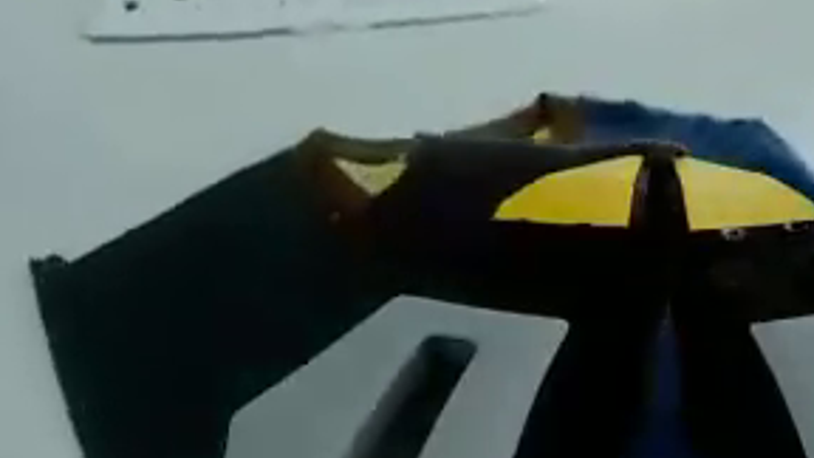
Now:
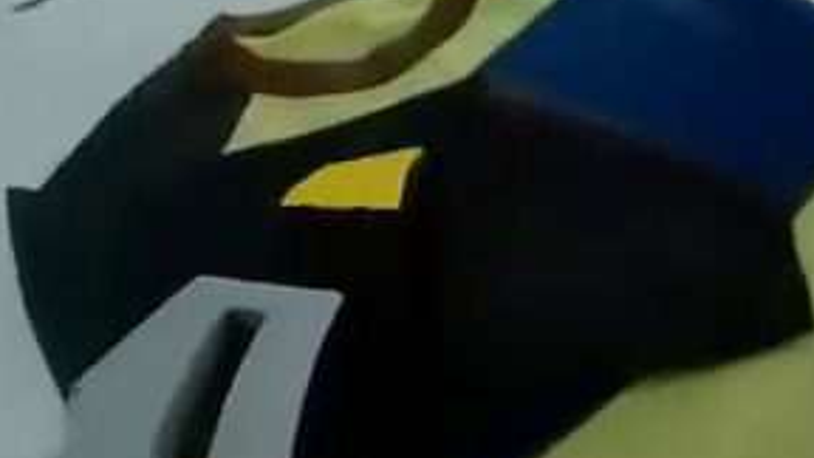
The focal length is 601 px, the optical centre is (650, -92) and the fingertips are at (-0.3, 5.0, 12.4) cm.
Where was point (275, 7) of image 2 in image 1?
[379, 136]
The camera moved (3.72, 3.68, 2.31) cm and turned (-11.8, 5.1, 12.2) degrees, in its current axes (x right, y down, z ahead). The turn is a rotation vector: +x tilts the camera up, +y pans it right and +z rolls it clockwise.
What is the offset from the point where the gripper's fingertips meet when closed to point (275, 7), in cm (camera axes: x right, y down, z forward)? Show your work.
Same point in image 1: (379, 136)
Lens distortion: too large to triangulate
Depth ≈ 23.0 cm
Right of the camera ≈ -16.9 cm
Down from the camera ≈ 4.4 cm
Offset = (right, down, depth) - fingertips = (-16.9, 4.4, 23.0) - (-0.3, 5.0, 12.4) = (-16.6, -0.6, 10.6) cm
Between the fingers? no
